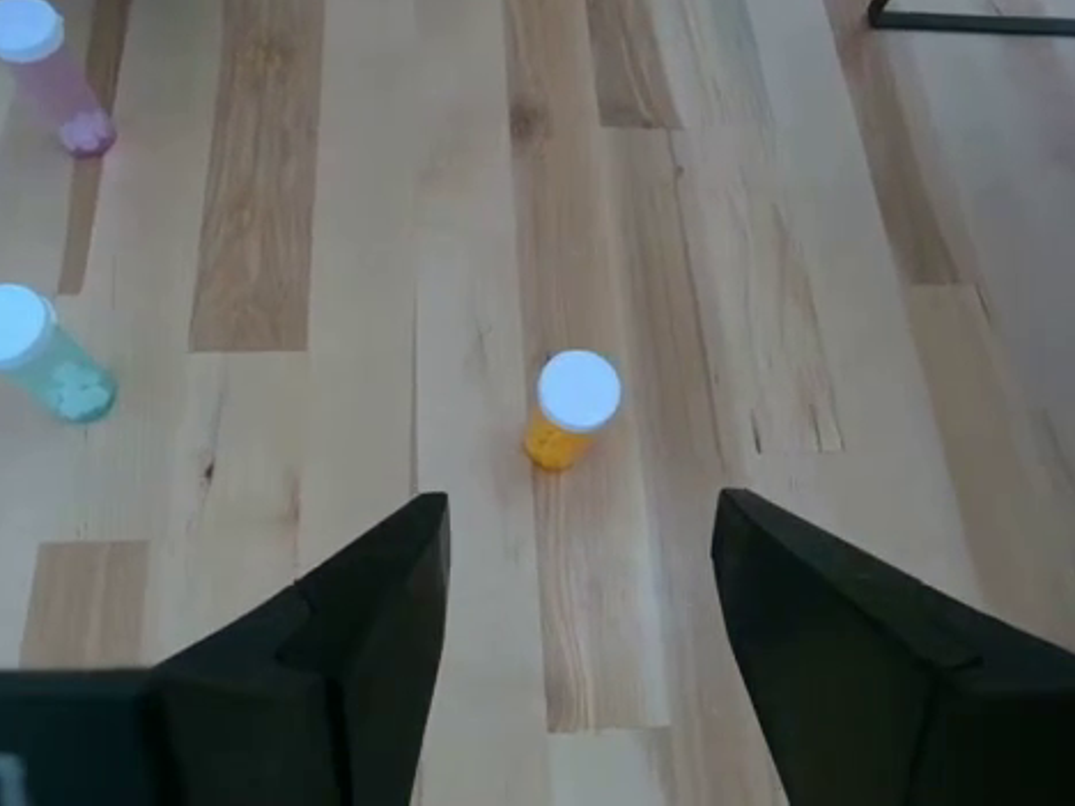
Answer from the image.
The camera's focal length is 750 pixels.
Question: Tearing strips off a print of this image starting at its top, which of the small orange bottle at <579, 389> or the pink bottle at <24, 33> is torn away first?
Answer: the pink bottle

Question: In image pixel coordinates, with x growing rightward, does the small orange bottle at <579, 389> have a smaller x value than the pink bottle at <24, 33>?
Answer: no

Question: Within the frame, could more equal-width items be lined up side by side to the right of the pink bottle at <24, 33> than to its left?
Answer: yes

